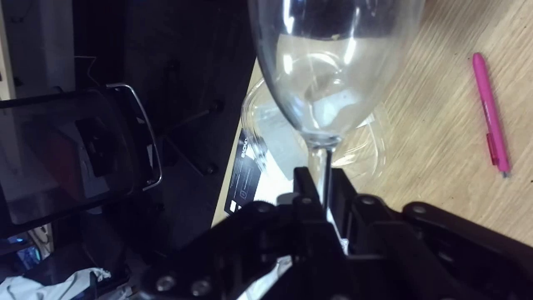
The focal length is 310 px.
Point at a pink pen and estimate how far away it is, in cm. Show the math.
Position in the image: (494, 136)
Edges: (476, 53), (503, 177)
Size in the image = √((503 - 476)² + (177 - 53)²) = 127 px
Real size ≈ 15.0 cm
Depth = focal length × real size / size in the image = 310 × 15.0 / 127 = 36.6 cm
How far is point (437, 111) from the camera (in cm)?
39.3
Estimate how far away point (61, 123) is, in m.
1.319
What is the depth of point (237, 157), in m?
0.661
